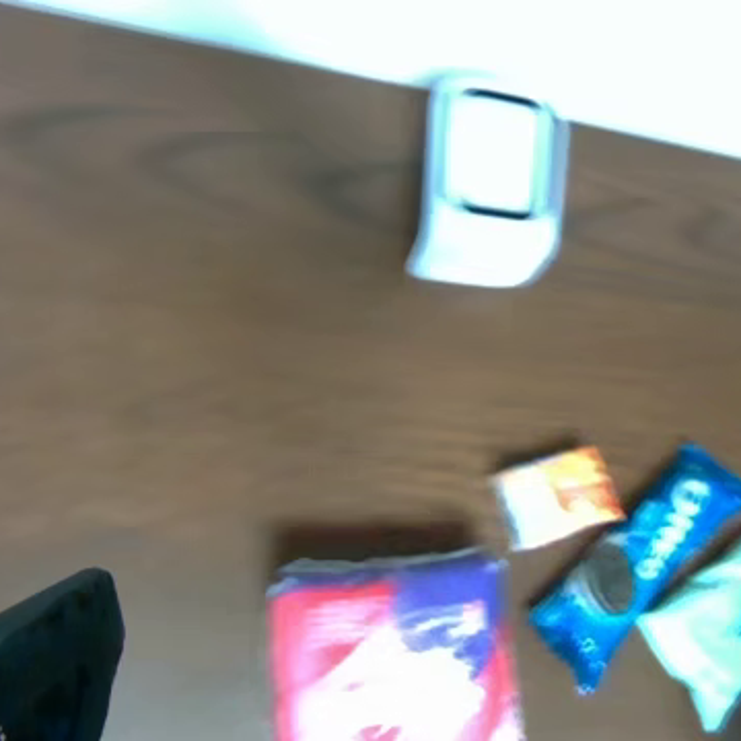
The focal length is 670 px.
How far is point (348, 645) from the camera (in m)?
0.35
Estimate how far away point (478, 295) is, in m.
0.51
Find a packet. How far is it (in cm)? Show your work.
Location: (583, 616)
Edge pixels: (604, 537), (664, 588)
Size in pixels = √((664 − 604)² + (588 − 537)²) = 79 px
Real size ≈ 5.2 cm
Distance = focal length × real size ÷ size in pixels = 670 × 5.2 ÷ 79 = 44.1 cm
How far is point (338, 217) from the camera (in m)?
0.48
